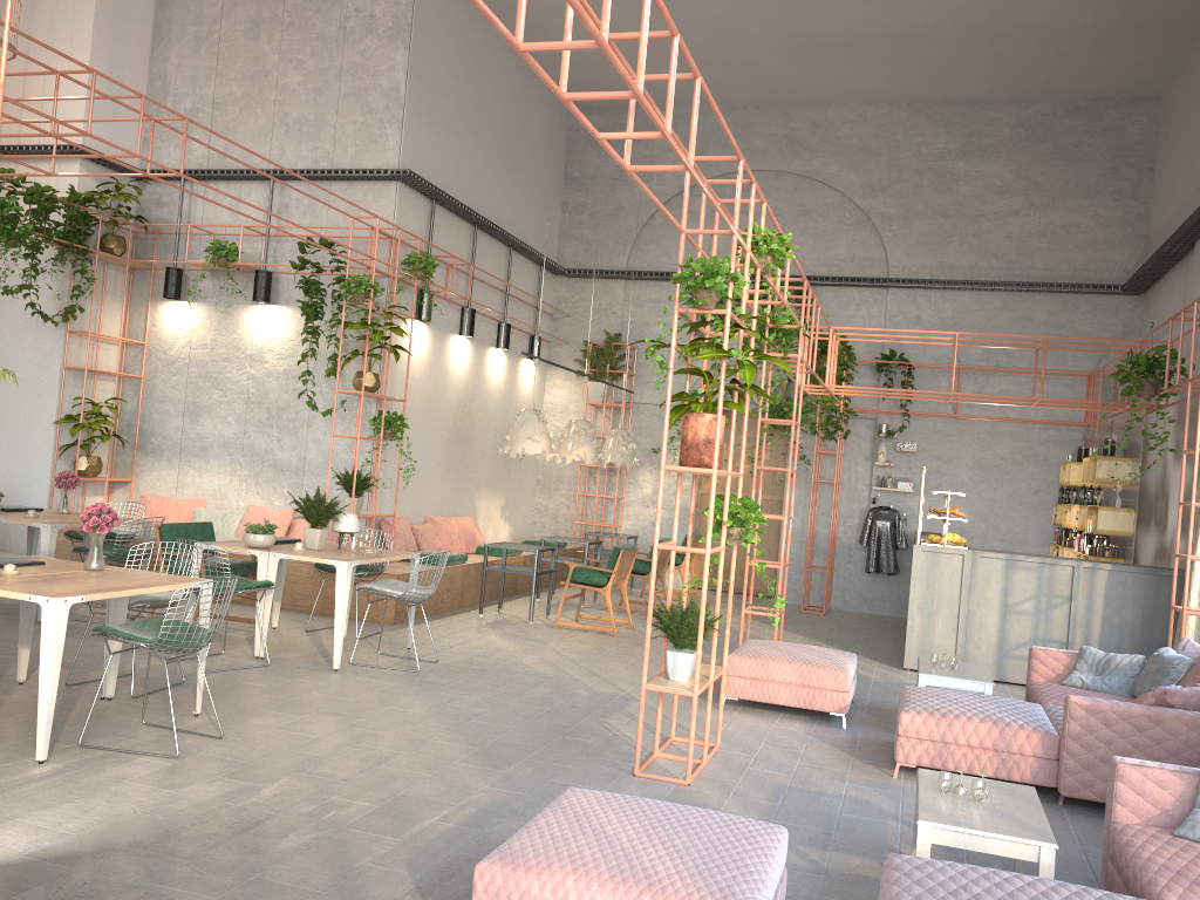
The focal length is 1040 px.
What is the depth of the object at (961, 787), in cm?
448.1
